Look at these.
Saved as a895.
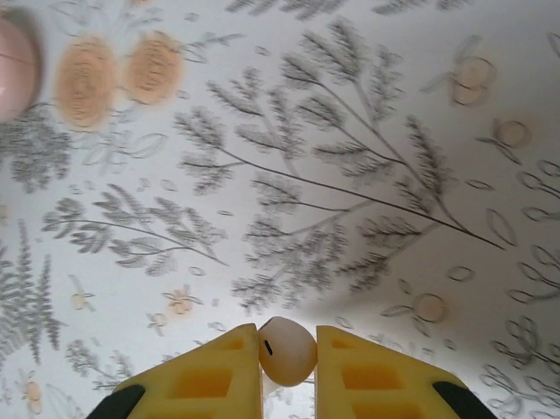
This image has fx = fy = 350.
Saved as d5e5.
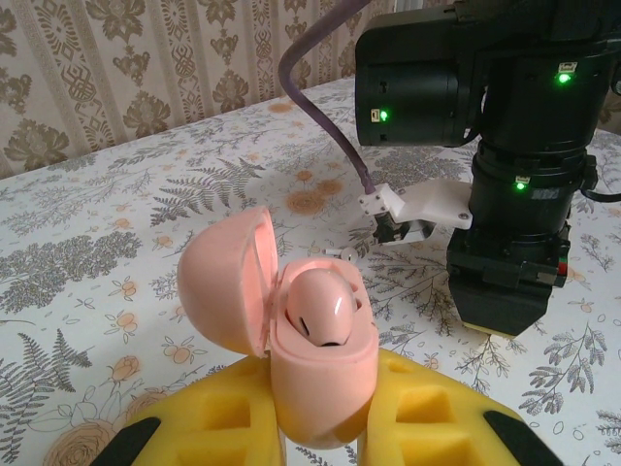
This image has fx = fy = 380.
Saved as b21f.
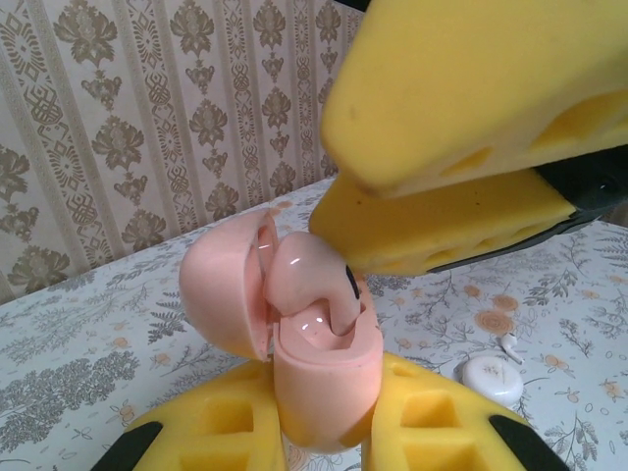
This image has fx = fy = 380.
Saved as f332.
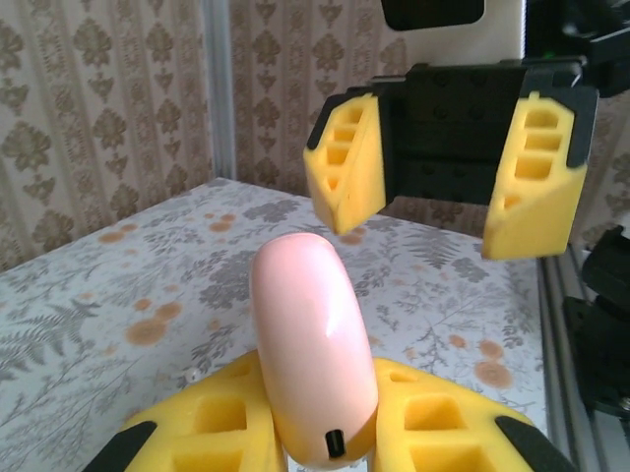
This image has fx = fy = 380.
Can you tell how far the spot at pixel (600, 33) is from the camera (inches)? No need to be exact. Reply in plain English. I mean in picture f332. The distance between the lens and the spot at pixel (600, 33) is 9 inches.
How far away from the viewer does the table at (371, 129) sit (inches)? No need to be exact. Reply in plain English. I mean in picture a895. Seen from the camera, the table at (371, 129) lies at a depth of 4 inches.
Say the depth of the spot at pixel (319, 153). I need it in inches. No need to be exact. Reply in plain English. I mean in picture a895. The scene depth at the spot at pixel (319, 153) is 5 inches.
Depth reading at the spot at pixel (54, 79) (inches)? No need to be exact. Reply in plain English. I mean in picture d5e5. The spot at pixel (54, 79) lies at roughly 18 inches from the camera.
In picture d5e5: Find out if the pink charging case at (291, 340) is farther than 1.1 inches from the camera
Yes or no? yes
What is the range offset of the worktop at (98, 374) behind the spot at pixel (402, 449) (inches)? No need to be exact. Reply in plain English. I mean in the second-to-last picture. The depth of the worktop at (98, 374) exceeds that of the spot at pixel (402, 449) by 12 inches.
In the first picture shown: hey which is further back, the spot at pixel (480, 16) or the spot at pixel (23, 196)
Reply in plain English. Given the spot at pixel (480, 16) and the spot at pixel (23, 196), the farther one from the lens is the spot at pixel (23, 196).
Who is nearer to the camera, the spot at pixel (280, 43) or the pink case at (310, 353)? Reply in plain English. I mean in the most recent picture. In the comparison between the spot at pixel (280, 43) and the pink case at (310, 353), the closer to the camera is the pink case at (310, 353).
